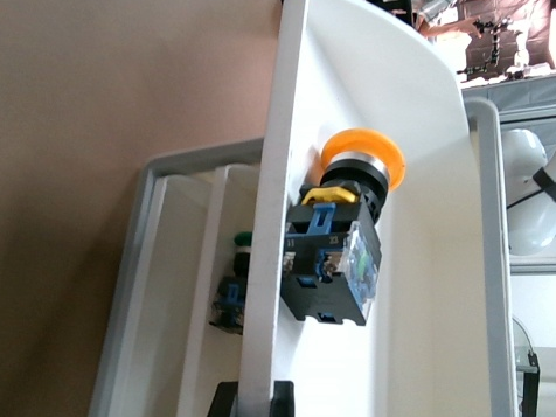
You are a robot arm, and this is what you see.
more distant: the surface at x=6, y=353 or the surface at x=353, y=394 - The surface at x=6, y=353.
range delta the surface at x=486, y=275 minus the surface at x=299, y=138 - 4.5 cm.
less depth (the surface at x=368, y=37 vs the surface at x=443, y=203) - The surface at x=368, y=37.
point-to-point distance the surface at x=353, y=394–the surface at x=164, y=278 - 20.6 cm.
